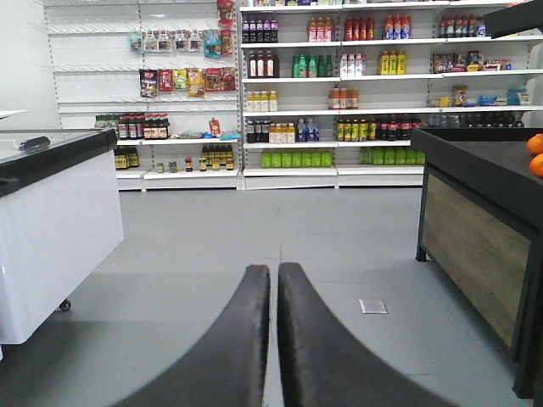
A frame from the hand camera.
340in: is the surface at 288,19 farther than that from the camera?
no
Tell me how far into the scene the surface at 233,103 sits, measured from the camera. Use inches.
162.0in
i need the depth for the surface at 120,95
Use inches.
163.2in
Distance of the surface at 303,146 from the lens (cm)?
389.6cm
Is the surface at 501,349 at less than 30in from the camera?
no
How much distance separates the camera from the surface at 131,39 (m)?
3.980m
